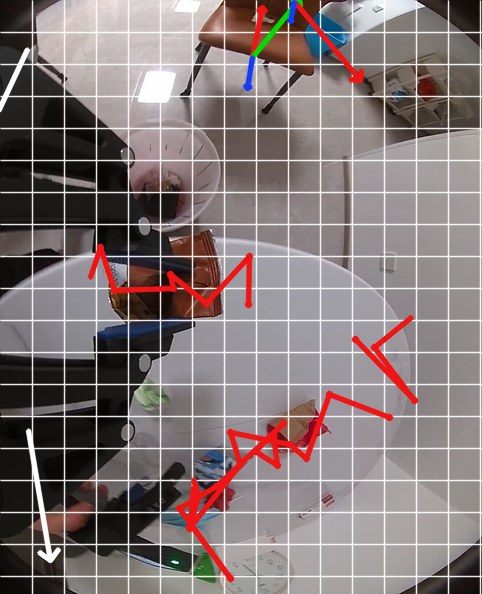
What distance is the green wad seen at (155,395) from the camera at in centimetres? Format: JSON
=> {"result_cm": 21.2}
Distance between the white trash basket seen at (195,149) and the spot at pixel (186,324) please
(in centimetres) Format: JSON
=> {"result_cm": 48.5}
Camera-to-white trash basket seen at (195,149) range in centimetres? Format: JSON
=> {"result_cm": 44.5}
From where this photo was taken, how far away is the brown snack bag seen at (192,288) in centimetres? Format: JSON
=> {"result_cm": 12.1}
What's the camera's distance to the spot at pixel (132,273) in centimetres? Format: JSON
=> {"result_cm": 11.5}
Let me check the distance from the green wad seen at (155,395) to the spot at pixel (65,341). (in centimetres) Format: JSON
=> {"result_cm": 11.6}
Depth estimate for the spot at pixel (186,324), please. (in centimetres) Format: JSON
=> {"result_cm": 11.2}
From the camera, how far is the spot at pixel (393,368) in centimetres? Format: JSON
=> {"result_cm": 41.4}
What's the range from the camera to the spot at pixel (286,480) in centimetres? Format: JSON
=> {"result_cm": 37.3}
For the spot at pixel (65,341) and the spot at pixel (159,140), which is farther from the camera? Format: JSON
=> {"result": "spot at pixel (159,140)"}
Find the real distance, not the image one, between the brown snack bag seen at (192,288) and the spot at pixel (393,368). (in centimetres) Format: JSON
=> {"result_cm": 50.6}
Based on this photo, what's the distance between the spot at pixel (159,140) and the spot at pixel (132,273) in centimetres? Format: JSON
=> {"result_cm": 49.0}
